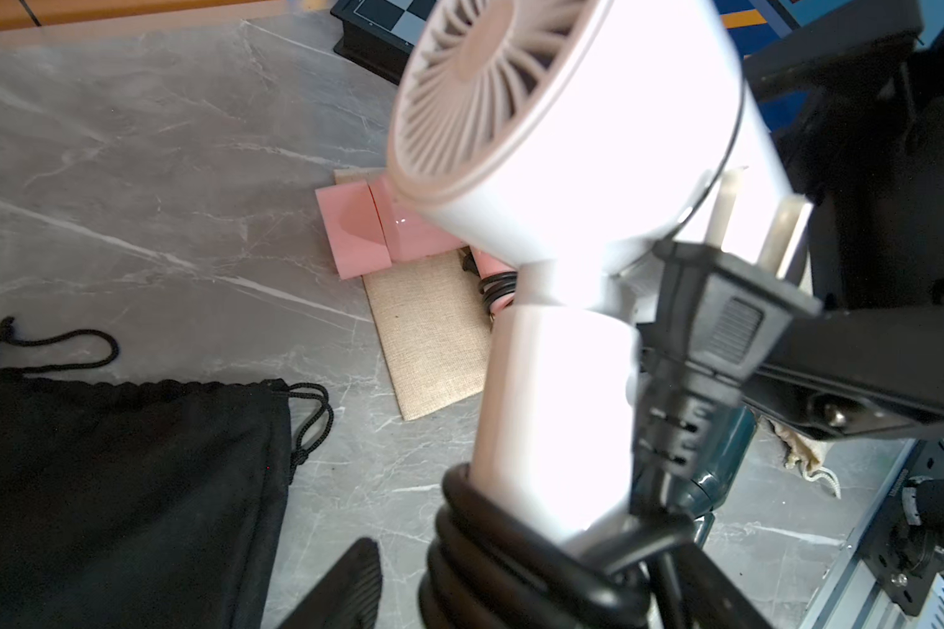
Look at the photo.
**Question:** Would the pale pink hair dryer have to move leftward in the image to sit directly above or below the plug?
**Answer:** no

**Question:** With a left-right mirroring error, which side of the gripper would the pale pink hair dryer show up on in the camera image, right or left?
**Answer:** right

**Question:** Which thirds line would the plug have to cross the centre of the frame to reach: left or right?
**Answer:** left

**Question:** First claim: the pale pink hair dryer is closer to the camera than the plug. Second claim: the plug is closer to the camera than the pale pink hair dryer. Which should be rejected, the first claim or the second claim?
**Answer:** the first claim

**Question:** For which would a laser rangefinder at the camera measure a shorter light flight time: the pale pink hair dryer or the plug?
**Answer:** the plug

